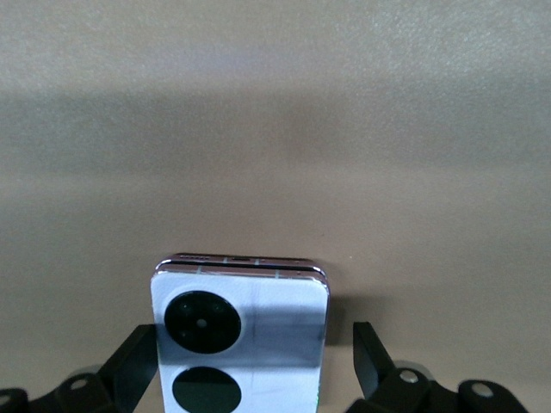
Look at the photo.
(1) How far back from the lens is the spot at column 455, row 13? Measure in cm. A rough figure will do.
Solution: 11 centimeters
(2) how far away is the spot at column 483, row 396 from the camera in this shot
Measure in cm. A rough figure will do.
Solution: 9 centimeters
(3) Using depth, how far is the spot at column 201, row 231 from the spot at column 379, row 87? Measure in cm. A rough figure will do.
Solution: 9 centimeters
